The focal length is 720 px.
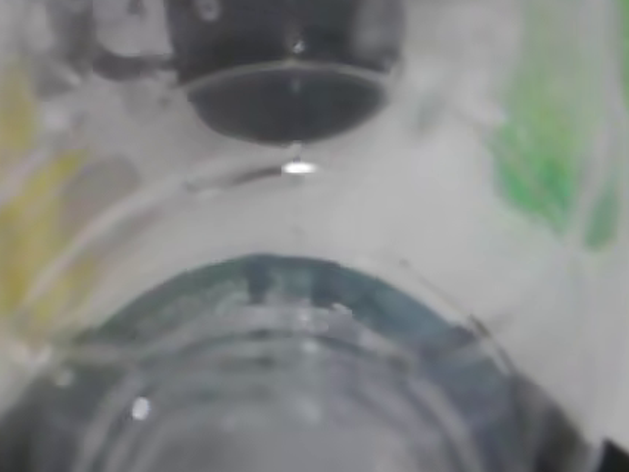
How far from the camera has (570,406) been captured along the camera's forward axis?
0.162m

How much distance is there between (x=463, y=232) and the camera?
203 mm

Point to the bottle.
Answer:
(252, 400)

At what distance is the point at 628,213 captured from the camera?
0.649 feet

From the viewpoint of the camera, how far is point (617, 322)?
0.176 m

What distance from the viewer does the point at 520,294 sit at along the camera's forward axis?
18.6 cm

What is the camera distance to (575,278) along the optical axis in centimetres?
18.8

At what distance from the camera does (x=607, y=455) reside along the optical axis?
84mm

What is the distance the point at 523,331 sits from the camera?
178 millimetres
